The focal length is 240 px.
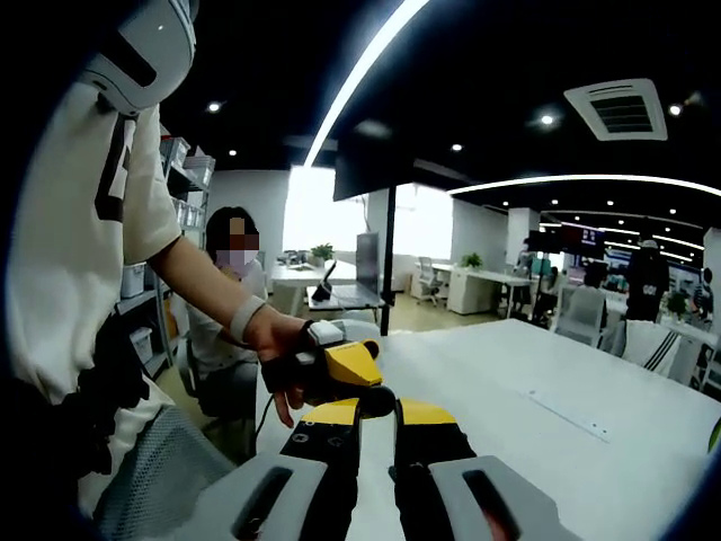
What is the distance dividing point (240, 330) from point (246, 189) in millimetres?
4445

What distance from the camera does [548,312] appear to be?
11.217 ft

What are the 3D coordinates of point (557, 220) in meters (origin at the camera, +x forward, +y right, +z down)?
(4.847, 4.997, -1.795)

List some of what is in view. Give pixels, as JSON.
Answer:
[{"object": "bright window", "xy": [310, 214]}]

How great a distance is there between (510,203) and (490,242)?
1.250 meters

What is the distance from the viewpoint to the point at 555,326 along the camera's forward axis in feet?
5.430

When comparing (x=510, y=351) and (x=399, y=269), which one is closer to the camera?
(x=510, y=351)

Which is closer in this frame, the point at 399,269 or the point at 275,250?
the point at 275,250

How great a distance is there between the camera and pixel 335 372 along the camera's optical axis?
0.491 ft

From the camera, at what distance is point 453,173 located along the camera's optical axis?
430.4cm

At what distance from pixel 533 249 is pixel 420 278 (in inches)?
95.25

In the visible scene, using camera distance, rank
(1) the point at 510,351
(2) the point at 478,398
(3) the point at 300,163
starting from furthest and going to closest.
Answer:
(3) the point at 300,163 → (1) the point at 510,351 → (2) the point at 478,398

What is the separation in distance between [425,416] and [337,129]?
12.764ft

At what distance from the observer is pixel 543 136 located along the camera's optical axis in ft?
7.281

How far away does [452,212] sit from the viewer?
17.785 ft

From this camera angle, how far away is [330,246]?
10.983ft

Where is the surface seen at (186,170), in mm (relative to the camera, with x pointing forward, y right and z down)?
(1651, -1871, -1171)

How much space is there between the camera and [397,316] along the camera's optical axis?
12.666ft
